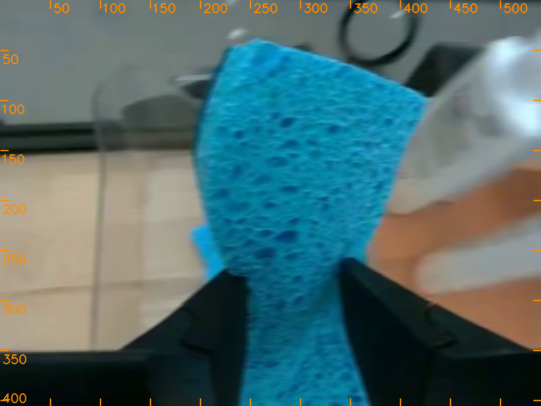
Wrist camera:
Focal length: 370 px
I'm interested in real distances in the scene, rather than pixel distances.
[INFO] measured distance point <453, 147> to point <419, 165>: 37 mm
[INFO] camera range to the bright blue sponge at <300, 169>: 91 mm
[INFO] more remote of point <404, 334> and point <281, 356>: point <281, 356>
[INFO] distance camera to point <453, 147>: 242 mm
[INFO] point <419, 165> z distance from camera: 277 mm
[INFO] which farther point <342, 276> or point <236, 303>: point <342, 276>
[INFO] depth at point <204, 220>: 312 mm
